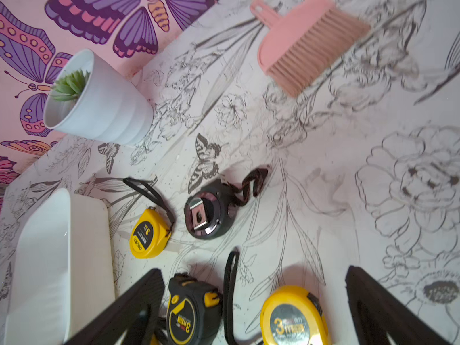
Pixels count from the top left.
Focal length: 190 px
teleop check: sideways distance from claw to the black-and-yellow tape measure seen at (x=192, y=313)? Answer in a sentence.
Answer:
Relative to the jaws, the side-to-side position of the black-and-yellow tape measure seen at (x=192, y=313) is 6.6 centimetres left.
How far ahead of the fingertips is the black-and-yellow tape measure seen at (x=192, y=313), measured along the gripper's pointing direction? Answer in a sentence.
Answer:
To be level with the black-and-yellow tape measure seen at (x=192, y=313), the gripper must still advance 5.5 centimetres.
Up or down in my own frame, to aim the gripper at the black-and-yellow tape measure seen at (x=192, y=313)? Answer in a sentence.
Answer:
In the gripper frame, pointing straight at the black-and-yellow tape measure seen at (x=192, y=313) requires the gripper to move down.
